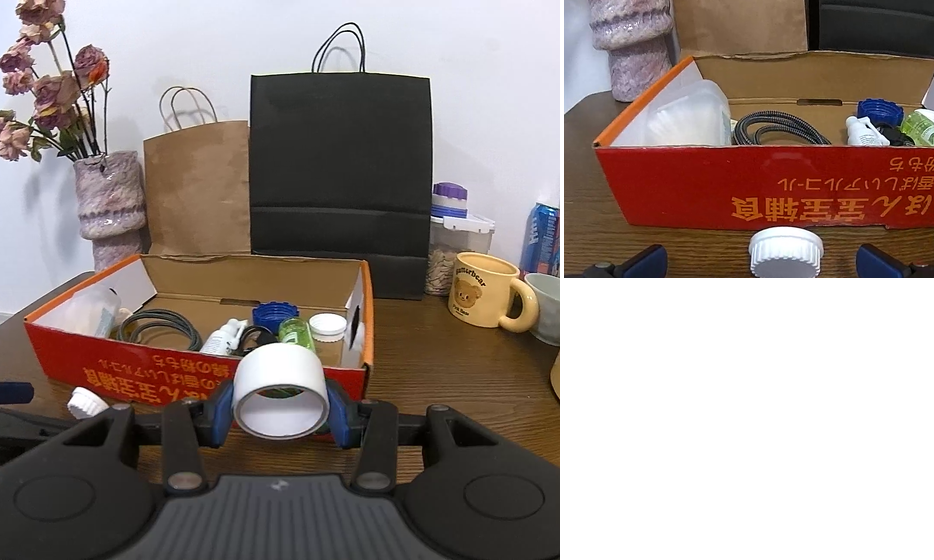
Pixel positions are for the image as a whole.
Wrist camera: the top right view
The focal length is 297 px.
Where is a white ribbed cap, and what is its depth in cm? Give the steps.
Pixel: (786, 260)
Edges: (749, 255), (822, 255)
Apparent span = 822 − 749 = 73 px
True span ≈ 3.8 cm
Depth = focal length × true span ÷ apparent span = 297 × 3.8 ÷ 73 = 15.5 cm
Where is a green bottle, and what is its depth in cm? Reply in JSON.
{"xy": [929, 133], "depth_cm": 24.3}
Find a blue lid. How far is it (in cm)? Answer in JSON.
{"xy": [879, 111], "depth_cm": 29.8}
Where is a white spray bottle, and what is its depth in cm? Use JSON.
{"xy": [863, 135], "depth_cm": 24.3}
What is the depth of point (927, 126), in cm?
24.8
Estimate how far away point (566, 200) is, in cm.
23.8
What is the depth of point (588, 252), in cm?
18.7
